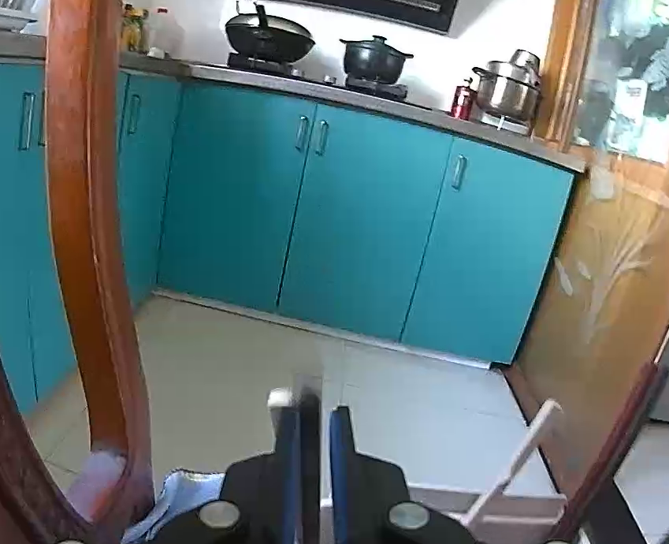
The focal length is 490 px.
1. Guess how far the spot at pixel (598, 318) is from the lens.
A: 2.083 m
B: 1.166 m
B: 1.166 m
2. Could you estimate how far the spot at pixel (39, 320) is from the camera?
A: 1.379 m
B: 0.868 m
B: 0.868 m
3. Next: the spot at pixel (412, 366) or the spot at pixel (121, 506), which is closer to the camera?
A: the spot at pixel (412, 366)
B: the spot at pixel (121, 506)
B: the spot at pixel (121, 506)
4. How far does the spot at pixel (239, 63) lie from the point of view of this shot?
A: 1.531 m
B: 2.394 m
A: 1.531 m
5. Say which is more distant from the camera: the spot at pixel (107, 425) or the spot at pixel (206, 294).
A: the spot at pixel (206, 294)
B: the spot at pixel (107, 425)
A: the spot at pixel (206, 294)
